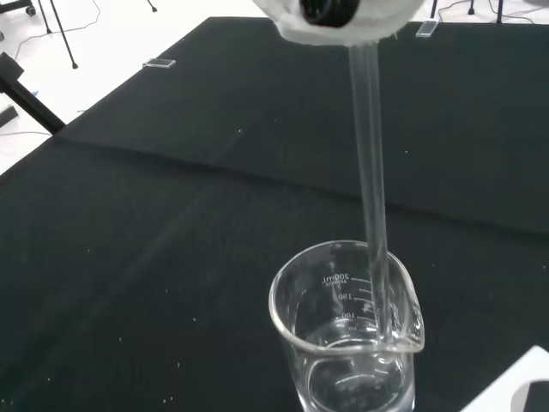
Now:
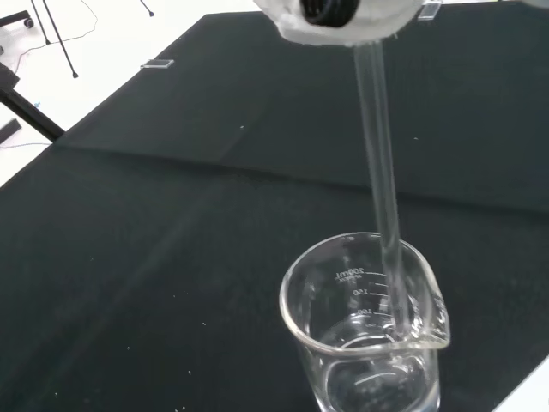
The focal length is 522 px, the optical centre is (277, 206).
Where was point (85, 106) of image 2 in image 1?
[83, 98]
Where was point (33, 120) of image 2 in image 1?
[33, 110]
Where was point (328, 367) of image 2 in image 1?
[311, 366]
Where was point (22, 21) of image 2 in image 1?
[24, 9]
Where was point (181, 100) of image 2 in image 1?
[181, 101]
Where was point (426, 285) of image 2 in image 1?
[406, 293]
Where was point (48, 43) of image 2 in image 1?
[49, 32]
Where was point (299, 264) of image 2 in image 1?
[288, 267]
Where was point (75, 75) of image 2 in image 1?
[75, 66]
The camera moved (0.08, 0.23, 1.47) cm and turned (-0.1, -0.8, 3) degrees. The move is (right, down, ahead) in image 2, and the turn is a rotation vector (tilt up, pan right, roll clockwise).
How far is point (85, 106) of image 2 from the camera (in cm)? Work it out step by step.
In image 1: (83, 98)
Lens distortion: small
Corrected for the turn = (83, 98) rotated by (0.1, 0.8, -3) degrees = (86, 108)
Disparity in y = 108 − 106 = 2 px, too small to triangulate
Estimated depth ≈ 240.3 cm
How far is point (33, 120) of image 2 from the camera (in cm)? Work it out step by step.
In image 1: (33, 110)
Lens distortion: small
Corrected for the turn = (33, 110) rotated by (0.1, 0.8, -3) degrees = (37, 122)
Disparity in x = 37 − 33 = 4 px, too small to triangulate
Estimated depth ≈ 62.3 cm
